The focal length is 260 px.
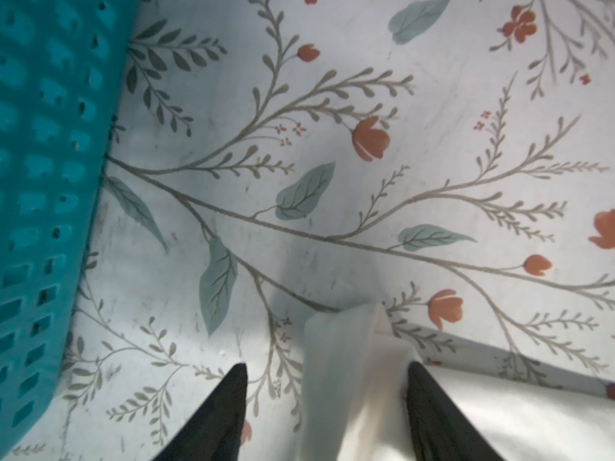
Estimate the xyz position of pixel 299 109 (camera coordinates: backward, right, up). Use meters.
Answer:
(-0.110, -0.003, 0.048)

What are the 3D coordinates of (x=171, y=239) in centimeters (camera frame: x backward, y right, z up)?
(-11.7, -5.8, -0.4)

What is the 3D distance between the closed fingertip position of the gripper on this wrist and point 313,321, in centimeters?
2.3

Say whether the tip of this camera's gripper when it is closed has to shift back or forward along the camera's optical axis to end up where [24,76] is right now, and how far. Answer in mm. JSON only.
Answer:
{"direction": "back", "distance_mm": 19}

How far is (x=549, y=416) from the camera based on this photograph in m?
0.100

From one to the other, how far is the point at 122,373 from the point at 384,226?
131mm

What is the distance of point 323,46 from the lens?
10.8 centimetres

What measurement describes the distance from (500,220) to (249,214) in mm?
106

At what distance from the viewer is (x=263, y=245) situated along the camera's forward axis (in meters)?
0.113

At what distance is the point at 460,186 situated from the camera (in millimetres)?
104

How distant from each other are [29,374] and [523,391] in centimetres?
19.2

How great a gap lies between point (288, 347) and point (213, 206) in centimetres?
6.6

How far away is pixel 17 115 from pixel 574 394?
0.215 meters

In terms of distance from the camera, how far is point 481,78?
102 millimetres

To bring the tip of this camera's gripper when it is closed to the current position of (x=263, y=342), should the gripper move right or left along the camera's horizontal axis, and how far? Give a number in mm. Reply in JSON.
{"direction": "left", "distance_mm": 25}

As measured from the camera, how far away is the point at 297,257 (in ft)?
0.367

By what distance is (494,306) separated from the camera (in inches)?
4.11

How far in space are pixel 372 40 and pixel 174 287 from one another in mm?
129

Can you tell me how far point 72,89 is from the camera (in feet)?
0.296

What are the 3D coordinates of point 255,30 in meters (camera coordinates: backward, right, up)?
(-0.110, -0.021, 0.078)

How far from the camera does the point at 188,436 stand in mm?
66

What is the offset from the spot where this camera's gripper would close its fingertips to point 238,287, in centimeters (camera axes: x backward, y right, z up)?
(-2.1, -3.5, 2.8)
